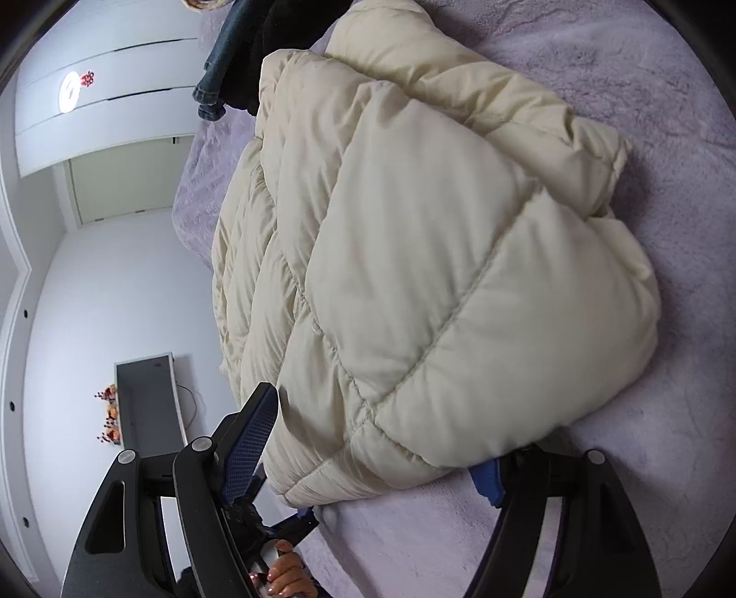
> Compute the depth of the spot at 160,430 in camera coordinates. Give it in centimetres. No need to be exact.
107 centimetres
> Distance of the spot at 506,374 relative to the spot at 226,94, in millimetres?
344 millimetres
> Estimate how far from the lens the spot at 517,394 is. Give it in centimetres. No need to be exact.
5 centimetres
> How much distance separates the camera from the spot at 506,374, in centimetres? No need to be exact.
6 centimetres
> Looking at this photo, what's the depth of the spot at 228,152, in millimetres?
536 millimetres
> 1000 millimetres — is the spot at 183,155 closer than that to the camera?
no
